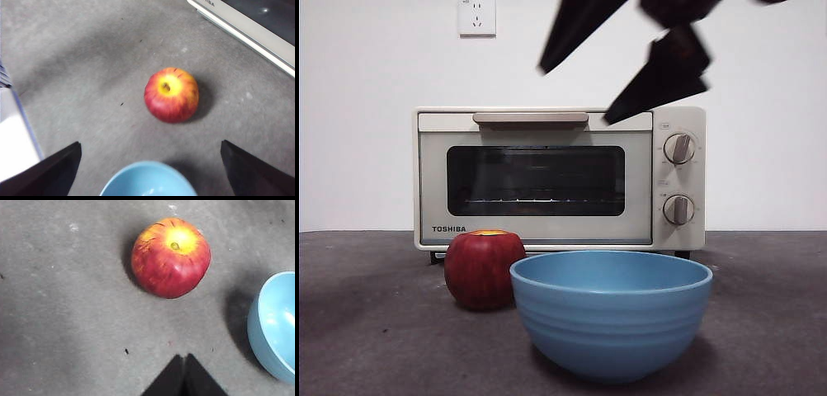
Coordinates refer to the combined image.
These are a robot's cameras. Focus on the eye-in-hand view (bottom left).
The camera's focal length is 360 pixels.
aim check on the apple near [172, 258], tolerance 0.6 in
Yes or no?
no
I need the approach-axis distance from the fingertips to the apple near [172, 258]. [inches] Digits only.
7.7
